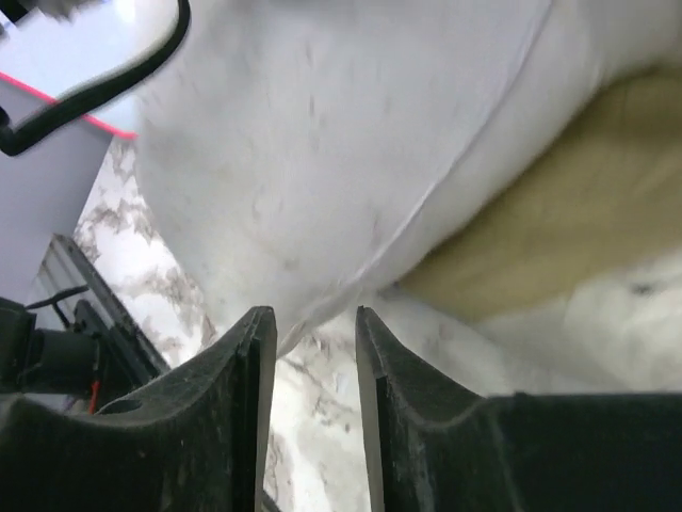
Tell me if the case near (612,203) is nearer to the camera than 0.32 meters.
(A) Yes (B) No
A
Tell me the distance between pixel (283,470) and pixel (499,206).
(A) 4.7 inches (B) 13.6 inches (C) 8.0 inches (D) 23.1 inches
C
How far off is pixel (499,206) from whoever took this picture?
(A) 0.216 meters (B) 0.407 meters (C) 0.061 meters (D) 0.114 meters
A
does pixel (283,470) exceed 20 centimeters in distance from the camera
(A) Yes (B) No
A
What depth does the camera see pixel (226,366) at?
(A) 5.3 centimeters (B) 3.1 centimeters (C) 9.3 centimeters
C
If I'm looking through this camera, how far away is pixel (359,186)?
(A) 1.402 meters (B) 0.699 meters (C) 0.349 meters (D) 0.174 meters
D
